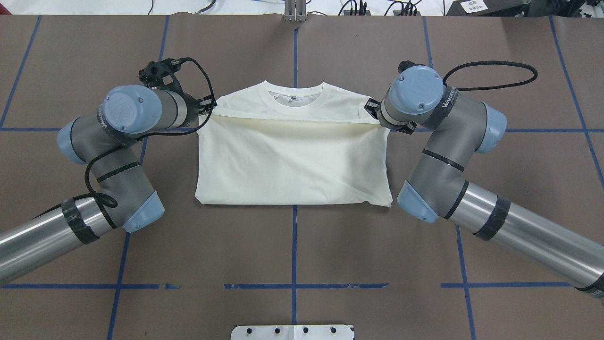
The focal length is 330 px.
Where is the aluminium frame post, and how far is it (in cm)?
(295, 10), 99.2 cm
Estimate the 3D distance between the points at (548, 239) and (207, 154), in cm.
72.0
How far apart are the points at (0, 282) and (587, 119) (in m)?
1.362
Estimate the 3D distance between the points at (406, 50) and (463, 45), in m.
0.178
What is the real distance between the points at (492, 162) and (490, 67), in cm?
31.3
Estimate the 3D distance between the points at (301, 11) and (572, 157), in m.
0.859
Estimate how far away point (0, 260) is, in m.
0.487
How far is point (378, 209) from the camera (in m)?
0.824
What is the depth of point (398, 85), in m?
0.529
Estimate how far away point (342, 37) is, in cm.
102.1
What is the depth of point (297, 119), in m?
0.880
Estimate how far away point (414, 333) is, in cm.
72.6
